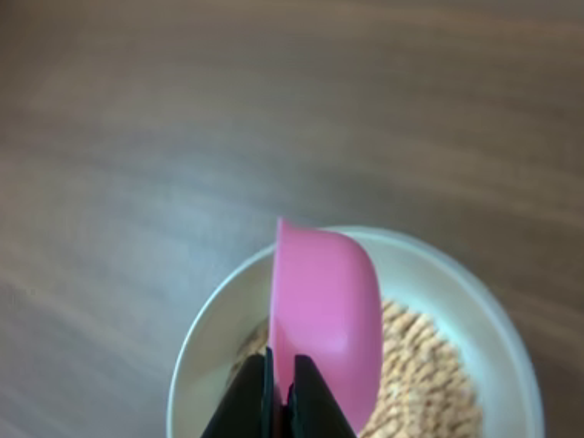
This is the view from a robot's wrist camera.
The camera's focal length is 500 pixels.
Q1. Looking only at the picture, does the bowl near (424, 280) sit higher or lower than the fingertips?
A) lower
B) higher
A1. B)

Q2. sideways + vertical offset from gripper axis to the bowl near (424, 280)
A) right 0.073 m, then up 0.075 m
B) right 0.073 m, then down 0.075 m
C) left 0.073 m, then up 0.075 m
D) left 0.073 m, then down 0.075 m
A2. B)

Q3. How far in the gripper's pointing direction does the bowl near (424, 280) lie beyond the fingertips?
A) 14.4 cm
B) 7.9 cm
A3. A)

